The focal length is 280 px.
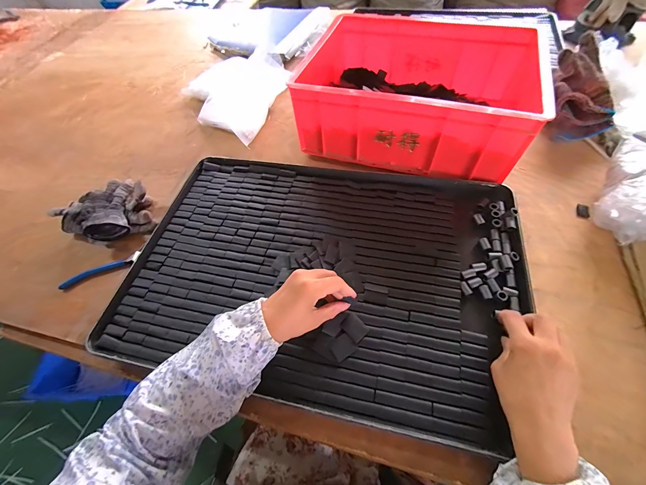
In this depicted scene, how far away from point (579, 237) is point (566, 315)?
0.144 meters

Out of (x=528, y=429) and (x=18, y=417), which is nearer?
(x=528, y=429)

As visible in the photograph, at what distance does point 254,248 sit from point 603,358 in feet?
1.635

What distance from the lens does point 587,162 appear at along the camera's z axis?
529 millimetres

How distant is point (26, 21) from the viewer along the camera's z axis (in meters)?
1.063

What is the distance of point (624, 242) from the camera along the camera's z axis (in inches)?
16.48

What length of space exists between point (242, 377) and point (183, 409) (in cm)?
7.0

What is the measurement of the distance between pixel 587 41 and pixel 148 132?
960 mm

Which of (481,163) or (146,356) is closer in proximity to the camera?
(146,356)

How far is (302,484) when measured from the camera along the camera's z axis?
17.55 inches

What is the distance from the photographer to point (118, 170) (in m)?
0.614

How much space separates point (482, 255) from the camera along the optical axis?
0.428 metres

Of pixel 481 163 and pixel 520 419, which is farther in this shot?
pixel 481 163

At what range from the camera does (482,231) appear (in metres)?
0.449

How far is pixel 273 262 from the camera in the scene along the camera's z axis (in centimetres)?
44.0

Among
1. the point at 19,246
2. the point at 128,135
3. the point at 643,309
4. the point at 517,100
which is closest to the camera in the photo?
the point at 643,309

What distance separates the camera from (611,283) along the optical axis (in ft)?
1.298

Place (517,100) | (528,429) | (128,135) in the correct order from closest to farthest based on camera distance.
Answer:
1. (528,429)
2. (517,100)
3. (128,135)

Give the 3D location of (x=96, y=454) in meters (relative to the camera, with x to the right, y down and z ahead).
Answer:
(-0.233, 0.219, 0.286)

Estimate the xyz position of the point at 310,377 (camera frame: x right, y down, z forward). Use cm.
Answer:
(-1.6, 17.0, 34.8)

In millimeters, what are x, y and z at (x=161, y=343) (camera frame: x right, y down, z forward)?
(-228, 142, 390)

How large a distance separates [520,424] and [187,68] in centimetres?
108.9

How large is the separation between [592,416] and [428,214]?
1.049 ft
